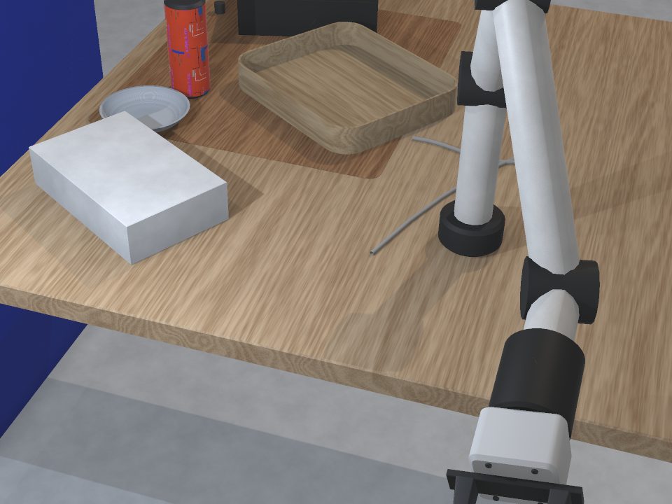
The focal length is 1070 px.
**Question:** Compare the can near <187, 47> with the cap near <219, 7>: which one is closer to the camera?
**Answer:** can

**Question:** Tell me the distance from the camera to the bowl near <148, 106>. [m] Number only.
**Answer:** 1.40

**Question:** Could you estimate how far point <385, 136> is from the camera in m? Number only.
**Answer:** 1.34

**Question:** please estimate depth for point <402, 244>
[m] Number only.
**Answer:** 1.18

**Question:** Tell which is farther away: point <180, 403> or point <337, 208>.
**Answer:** point <180, 403>

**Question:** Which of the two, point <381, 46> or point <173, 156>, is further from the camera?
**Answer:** point <381, 46>

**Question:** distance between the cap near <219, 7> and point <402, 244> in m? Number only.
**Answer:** 0.63

